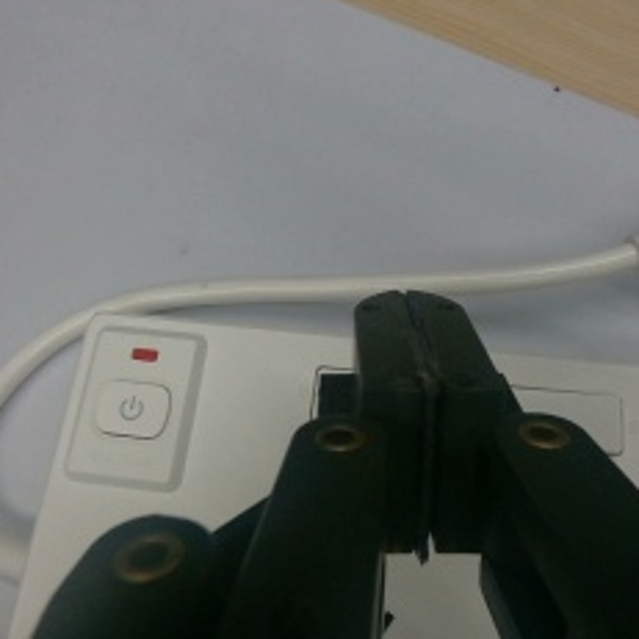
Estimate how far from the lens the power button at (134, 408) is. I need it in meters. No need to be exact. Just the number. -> 0.15
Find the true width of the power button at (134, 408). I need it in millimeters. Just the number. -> 17
